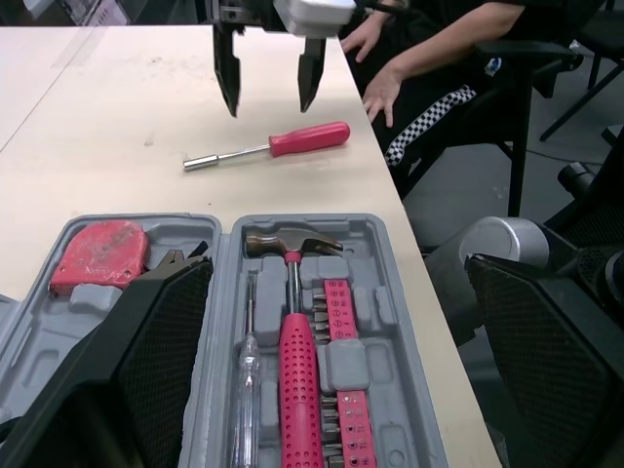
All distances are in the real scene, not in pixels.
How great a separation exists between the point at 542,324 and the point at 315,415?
0.161m

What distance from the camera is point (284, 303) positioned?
252 mm

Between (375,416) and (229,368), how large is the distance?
0.086 meters

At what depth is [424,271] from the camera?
0.297 metres

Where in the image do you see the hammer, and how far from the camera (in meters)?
(292, 323), 0.239 meters

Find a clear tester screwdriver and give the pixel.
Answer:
(247,380)

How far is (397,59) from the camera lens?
0.799m

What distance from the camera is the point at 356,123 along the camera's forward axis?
1.439 feet

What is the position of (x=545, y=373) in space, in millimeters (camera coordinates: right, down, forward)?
(43, 26, 70)

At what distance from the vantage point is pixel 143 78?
515 mm

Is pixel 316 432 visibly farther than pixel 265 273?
No

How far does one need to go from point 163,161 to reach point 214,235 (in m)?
0.140

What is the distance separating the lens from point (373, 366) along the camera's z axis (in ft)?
0.757

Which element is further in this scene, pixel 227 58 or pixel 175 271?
pixel 227 58

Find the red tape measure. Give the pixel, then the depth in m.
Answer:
(97, 254), 0.271 m

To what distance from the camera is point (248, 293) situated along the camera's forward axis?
0.262 metres

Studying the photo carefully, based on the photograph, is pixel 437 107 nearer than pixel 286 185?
No

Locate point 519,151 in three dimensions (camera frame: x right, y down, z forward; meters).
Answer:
(0.516, -0.204, 0.953)

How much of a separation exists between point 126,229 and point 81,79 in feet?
1.156

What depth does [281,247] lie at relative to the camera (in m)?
0.288
